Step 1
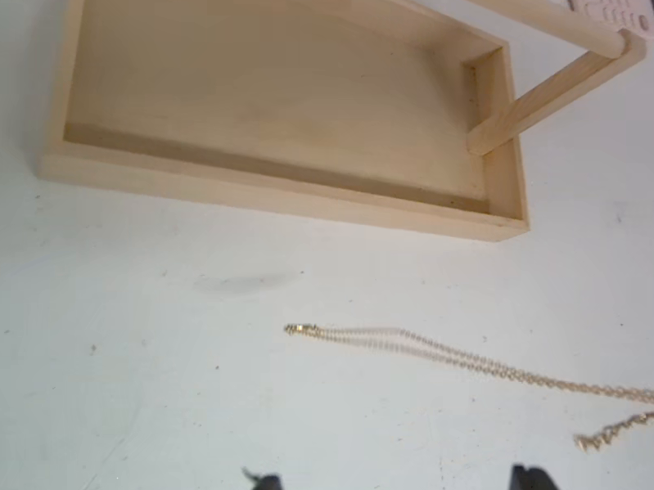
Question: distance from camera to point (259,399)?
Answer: 31.1 cm

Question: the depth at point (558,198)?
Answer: 46.2 cm

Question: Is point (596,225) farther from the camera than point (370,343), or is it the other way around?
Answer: point (596,225)

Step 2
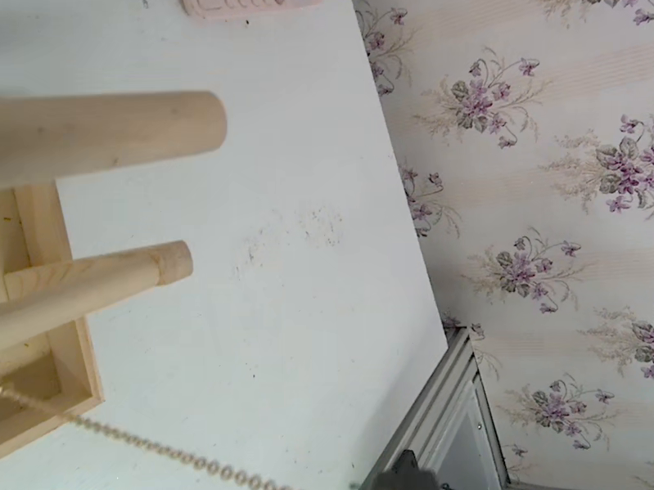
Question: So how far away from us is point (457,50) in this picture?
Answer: 67.1 cm

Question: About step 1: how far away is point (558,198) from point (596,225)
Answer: 5.1 cm

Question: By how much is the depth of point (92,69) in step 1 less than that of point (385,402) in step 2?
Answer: 35.7 cm

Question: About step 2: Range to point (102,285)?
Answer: 24.9 cm

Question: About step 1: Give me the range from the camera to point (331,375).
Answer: 33.3 cm

